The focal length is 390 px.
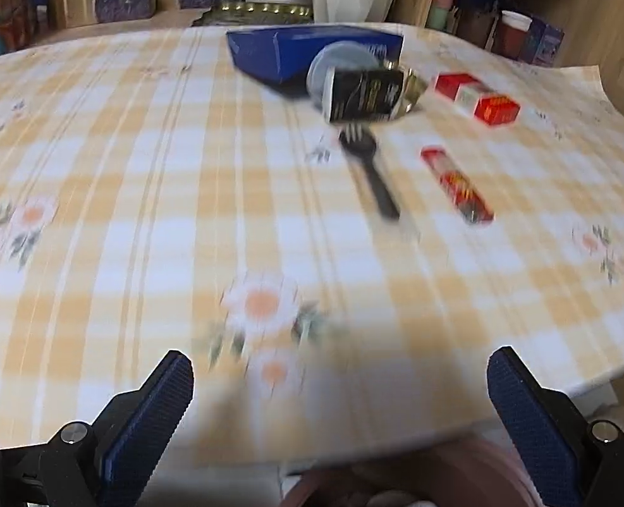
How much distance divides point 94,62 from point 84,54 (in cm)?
5.1

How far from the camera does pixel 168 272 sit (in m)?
0.20

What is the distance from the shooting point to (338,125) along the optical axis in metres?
0.32

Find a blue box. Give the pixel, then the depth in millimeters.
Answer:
(277, 54), 296 millimeters

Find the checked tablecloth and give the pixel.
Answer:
(100, 215)

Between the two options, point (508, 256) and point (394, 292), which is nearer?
point (394, 292)

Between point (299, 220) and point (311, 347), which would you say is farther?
point (299, 220)

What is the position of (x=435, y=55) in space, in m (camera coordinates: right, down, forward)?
(0.185, -0.301, 0.516)

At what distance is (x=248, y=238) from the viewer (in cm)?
22.4

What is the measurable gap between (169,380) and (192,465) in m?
0.07

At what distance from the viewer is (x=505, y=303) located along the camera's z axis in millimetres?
214

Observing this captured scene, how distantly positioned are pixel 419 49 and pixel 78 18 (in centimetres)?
65.9

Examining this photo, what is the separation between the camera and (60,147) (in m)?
0.26

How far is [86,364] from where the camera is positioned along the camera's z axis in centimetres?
15.8

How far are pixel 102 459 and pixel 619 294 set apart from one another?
324mm

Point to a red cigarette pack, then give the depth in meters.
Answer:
(477, 98), 0.371 meters

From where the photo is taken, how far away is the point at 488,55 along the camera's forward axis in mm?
561

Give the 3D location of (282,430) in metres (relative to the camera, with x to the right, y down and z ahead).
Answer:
(-0.013, 0.075, 0.154)

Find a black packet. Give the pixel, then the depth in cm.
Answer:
(363,95), 30.5 cm

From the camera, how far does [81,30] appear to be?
22.41 inches

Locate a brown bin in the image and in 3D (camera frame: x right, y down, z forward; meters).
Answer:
(473, 493), at (0.167, 0.257, 0.330)

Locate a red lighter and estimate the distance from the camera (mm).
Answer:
(458, 184), 283 mm
